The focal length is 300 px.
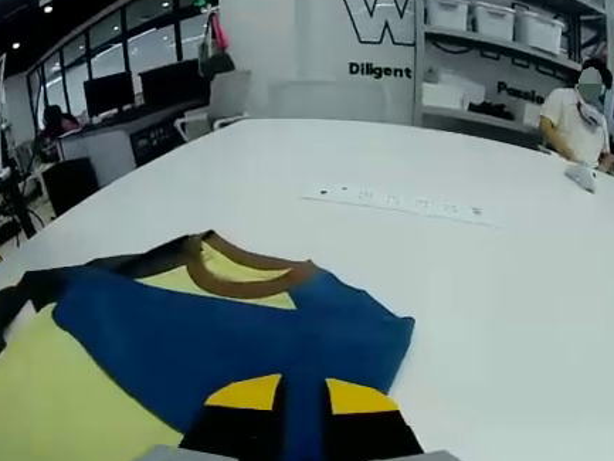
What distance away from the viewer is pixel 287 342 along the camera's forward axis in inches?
8.21

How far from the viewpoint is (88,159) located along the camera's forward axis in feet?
6.079

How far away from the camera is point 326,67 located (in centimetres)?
228.8

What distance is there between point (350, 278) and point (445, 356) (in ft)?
0.375

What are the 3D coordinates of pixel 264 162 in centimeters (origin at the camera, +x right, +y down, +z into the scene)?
(-8.4, -13.6, 58.3)

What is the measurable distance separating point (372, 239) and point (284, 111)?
88.0cm

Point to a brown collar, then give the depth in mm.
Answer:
[238,268], 285 mm

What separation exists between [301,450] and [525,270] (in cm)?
29.3

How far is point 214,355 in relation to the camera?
0.197 m

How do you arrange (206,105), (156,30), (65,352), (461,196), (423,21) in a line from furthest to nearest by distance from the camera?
(156,30)
(206,105)
(423,21)
(461,196)
(65,352)

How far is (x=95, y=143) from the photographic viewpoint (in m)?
1.777

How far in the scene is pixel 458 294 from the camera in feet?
0.814

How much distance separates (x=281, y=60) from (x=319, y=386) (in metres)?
2.527

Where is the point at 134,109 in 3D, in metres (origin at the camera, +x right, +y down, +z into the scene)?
(-1.547, -1.111, 2.225)

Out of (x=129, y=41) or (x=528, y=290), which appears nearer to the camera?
(x=528, y=290)

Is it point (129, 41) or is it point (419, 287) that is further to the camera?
point (129, 41)

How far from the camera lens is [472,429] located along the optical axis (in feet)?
0.452

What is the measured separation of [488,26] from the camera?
132.7 centimetres

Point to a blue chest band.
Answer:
[209, 342]
